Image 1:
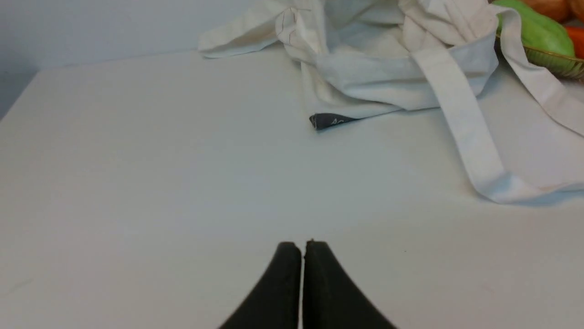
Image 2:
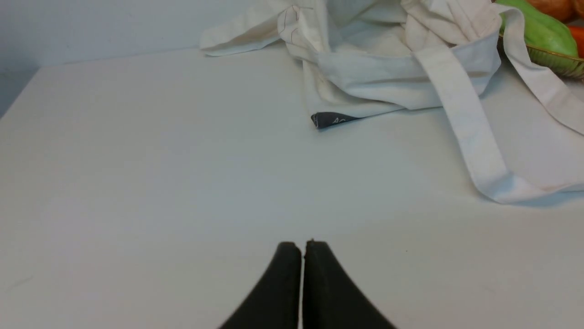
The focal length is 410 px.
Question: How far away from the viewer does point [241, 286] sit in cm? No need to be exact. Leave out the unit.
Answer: 27

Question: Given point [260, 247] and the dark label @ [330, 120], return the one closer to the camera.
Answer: point [260, 247]

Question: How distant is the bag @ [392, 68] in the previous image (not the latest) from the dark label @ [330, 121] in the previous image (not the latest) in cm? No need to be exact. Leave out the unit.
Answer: 7

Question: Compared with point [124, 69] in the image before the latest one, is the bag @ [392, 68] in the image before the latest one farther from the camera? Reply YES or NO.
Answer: NO

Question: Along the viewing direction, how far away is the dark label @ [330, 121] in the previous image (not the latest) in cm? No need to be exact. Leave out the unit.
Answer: 39

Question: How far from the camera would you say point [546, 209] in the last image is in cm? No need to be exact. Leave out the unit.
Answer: 30

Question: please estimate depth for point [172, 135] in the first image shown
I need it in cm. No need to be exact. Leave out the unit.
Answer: 41

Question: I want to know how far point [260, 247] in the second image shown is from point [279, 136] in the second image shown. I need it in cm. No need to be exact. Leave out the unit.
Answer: 13

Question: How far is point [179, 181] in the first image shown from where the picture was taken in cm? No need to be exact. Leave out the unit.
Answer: 36

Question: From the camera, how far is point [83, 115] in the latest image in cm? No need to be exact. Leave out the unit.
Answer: 45

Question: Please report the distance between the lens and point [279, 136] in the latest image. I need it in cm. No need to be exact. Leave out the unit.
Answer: 39

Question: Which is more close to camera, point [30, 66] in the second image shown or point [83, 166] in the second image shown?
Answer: point [83, 166] in the second image shown

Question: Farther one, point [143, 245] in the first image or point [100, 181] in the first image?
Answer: point [100, 181] in the first image

